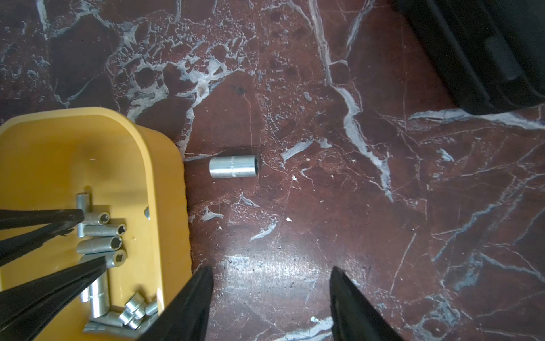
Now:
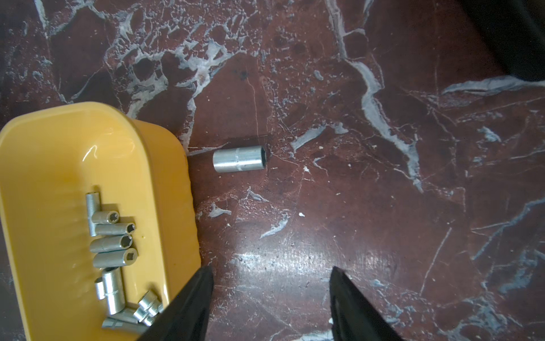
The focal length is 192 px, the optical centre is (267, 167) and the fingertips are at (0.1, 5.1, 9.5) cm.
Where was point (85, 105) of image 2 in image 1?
[92, 109]
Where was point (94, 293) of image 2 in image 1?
[77, 296]
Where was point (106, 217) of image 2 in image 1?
[97, 218]
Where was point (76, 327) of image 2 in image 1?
[56, 331]
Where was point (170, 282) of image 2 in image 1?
[165, 281]
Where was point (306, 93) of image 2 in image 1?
[296, 111]
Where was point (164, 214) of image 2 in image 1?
[162, 215]
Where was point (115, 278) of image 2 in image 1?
[101, 280]
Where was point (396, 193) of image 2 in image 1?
[371, 202]
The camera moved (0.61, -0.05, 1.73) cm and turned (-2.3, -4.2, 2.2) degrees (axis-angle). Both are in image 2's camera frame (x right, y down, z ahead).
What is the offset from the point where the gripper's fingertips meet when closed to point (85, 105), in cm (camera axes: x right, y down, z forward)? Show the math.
Same point in image 1: (92, 109)
Lens distortion: small
Corrected for the turn = (92, 109) rotated by (2.3, 4.2, -2.2) degrees = (112, 111)
Parallax in x = 112 - 85 = 27 px
Pixels from centre = 112 - 267 = -155 px
Depth = (focal length · move right - pixels from centre · move ahead) / parallax = (192 · 0.61 - (-155) · 1.73) / 27 = (117.12 - (-268.15)) / 27 = 385.27 / 27 = 14.3 cm
Right of the camera ≈ -13.7 cm
Down from the camera ≈ -4.3 cm
From the fingertips = (right, down, depth) - fingertips = (-13.7, -4.3, 14.3) - (0.1, 5.1, 9.5) = (-13.8, -9.4, 4.8) cm
If I closed now, would that point be between the fingertips? no
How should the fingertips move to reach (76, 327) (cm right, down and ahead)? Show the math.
Same point in image 1: (56, 331)
Lens distortion: small
Corrected for the turn = (56, 331) rotated by (2.3, 4.2, -2.2) degrees = (96, 314)
Parallax in x = 96 - 76 = 20 px
Pixels from centre = 96 - 267 = -171 px
Depth = (focal length · move right - pixels from centre · move ahead) / parallax = (192 · 0.61 - (-171) · 1.73) / 20 = (117.12 - (-295.83)) / 20 = 412.95 / 20 = 20.6 cm
Right of the camera ≈ -20.7 cm
Down from the camera ≈ 16.1 cm
From the fingertips = (right, down, depth) - fingertips = (-20.7, 16.1, 20.6) - (0.1, 5.1, 9.5) = (-20.8, 11.0, 11.1) cm
If I closed now, would that point be between the fingertips? no
